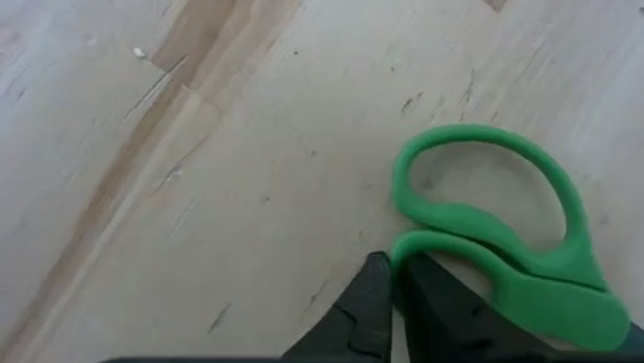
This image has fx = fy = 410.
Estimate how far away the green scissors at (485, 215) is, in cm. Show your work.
Actual span ≈ 6.0 cm
Endpoints: (393, 174), (599, 267)
Span in the image = √((599 - 393)² + (267 - 174)²) = 226 px
Depth = focal length × actual span / span in the image = 410 × 6.0 / 226 = 10.9 cm
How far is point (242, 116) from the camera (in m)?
0.103
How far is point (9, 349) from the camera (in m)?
0.101
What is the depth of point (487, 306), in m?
0.073
